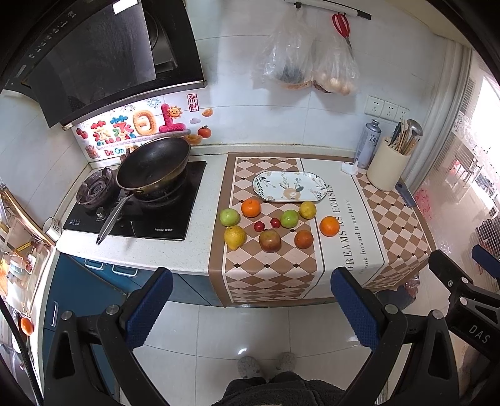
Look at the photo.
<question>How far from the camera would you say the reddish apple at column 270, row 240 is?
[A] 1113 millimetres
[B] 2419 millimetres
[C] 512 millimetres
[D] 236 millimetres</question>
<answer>[C]</answer>
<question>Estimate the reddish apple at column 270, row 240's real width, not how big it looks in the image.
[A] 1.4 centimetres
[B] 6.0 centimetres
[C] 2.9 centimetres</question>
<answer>[B]</answer>
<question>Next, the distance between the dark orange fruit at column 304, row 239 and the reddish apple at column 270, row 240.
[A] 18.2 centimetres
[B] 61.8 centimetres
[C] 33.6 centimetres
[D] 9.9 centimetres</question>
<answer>[D]</answer>
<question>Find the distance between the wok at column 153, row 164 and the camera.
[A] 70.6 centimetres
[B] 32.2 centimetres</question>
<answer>[A]</answer>
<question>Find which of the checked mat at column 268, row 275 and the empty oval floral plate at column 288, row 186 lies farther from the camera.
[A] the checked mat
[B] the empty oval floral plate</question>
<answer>[B]</answer>
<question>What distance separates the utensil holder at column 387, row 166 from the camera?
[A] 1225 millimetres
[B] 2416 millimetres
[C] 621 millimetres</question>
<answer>[C]</answer>
